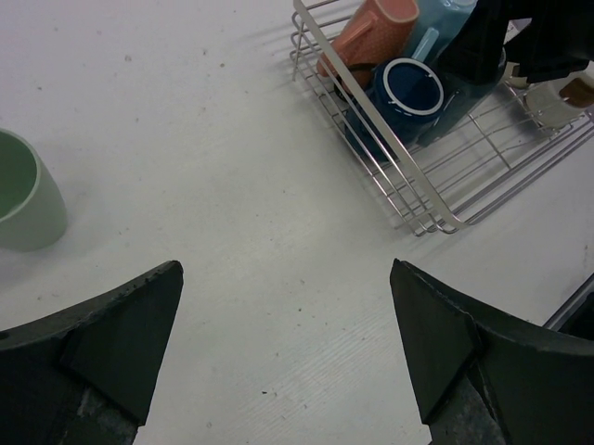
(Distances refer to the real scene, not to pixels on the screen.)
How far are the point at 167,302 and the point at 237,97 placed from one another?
1.174ft

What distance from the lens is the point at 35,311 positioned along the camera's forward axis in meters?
0.32

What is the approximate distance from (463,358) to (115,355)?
0.09 metres

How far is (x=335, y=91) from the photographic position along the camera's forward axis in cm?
47.4

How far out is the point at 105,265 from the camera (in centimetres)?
34.3

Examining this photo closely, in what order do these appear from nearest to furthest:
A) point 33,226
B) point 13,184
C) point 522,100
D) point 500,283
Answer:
point 33,226, point 13,184, point 500,283, point 522,100

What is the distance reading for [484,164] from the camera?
514mm

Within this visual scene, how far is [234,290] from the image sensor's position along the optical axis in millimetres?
369

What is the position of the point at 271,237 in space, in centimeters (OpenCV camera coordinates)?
(-3.4, 1.4, 39.7)

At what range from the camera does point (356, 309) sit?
0.40 metres

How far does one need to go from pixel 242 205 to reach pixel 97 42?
0.26m

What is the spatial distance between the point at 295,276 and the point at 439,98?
0.24 meters

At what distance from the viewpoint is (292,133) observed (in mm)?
446

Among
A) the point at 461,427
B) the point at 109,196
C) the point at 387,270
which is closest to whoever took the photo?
the point at 461,427

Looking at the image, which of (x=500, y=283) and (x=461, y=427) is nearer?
(x=461, y=427)

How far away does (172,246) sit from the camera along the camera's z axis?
36.6 cm

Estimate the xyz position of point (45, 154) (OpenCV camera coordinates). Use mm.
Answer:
(-259, -72, 360)

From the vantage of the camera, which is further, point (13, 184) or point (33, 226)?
point (13, 184)

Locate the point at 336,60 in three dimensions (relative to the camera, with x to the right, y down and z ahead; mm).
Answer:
(34, -166, 362)

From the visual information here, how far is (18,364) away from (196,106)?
0.40 metres

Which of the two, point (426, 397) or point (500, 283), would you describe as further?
point (500, 283)

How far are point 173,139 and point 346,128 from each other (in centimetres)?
20.4

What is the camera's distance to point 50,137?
1.202 ft
